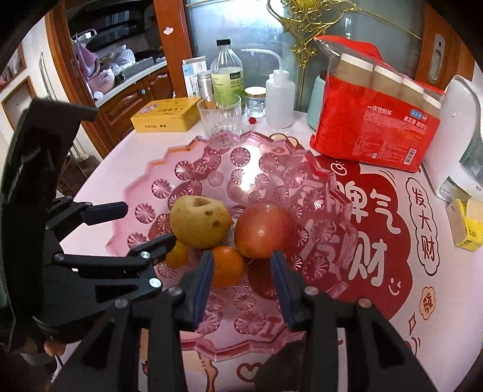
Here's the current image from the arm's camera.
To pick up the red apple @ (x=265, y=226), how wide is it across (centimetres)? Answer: roughly 6.3 centimetres
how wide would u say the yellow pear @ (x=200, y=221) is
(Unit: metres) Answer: Around 0.069 metres across.
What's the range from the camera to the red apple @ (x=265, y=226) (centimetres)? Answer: Estimated at 17.9 centimetres.
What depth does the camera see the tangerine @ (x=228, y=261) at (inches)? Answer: 7.2 inches.
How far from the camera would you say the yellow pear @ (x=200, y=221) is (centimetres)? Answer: Approximately 18.7 centimetres.
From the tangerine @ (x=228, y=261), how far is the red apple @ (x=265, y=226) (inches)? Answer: Looks like 2.0 inches.
